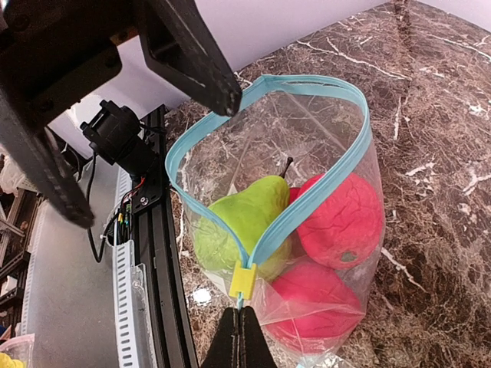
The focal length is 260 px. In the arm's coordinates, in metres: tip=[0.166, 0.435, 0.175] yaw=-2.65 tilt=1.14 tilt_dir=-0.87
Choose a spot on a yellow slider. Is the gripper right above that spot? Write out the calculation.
Yellow slider: pixel (244, 281)
Where the gripper would land: (288, 331)
Gap right in the picture: about 0.006 m, after correcting for the viewing angle (in raw pixels, the point is left of the landing spot)
Gap up in the picture: about 0.011 m
Picture right, in the arm's axes = (cos(yaw), sin(yaw)) = (cos(-2.65), sin(-2.65)) = (-0.882, -0.472)
Picture up, in the arm's axes = (-sin(yaw), cos(yaw)) = (0.472, -0.882)
Move = gap right * picture right + gap up * picture up = 0.006 * (-0.882, -0.472) + 0.011 * (0.472, -0.882) = (0.000, -0.013) m
Goal = tip + move = (0.166, 0.435) + (0.000, -0.013) = (0.166, 0.422) m
Distance to move = sqrt(0.000^2 + (-0.013)^2) = 0.013 m
Lined up (within 0.02 m)? 0.013 < 0.02, so yes
